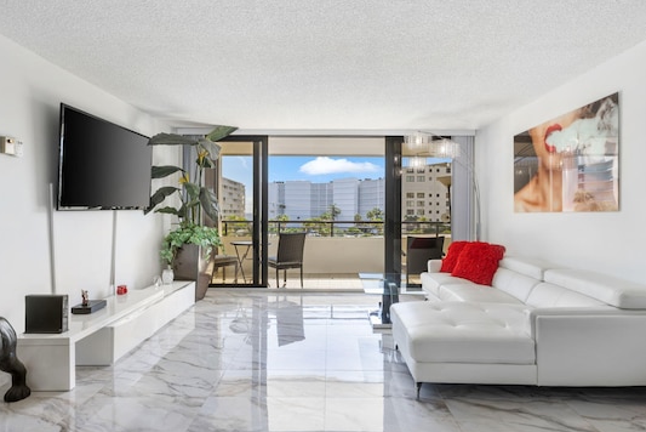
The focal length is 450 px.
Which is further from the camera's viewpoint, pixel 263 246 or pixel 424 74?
pixel 263 246

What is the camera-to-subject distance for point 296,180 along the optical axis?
348 inches

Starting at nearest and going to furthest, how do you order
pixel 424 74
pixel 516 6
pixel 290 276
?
pixel 516 6, pixel 424 74, pixel 290 276

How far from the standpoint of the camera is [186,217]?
18.2 feet

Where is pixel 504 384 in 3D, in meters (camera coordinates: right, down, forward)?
(1.08, 1.00, 2.68)

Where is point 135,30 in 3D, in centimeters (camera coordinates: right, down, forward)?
(-119, -117, 283)

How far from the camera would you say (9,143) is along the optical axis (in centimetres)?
296

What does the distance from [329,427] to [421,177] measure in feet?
14.6

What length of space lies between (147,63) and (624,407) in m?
3.93

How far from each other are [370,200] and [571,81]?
509 cm

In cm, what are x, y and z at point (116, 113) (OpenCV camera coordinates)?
(-210, -104, 456)

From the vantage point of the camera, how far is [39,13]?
8.50 ft

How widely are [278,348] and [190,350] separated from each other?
0.71 meters

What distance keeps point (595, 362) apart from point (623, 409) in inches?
10.9

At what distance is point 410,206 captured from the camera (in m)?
6.29

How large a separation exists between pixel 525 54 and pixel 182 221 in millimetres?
4301

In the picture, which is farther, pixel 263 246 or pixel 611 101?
pixel 263 246

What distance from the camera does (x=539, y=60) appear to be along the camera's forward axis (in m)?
3.33

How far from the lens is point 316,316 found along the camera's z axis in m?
4.82

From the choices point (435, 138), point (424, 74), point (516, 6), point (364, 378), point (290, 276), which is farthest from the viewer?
point (290, 276)

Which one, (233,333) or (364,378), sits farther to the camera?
(233,333)

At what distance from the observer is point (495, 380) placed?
266 centimetres

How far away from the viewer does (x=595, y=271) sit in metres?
3.50
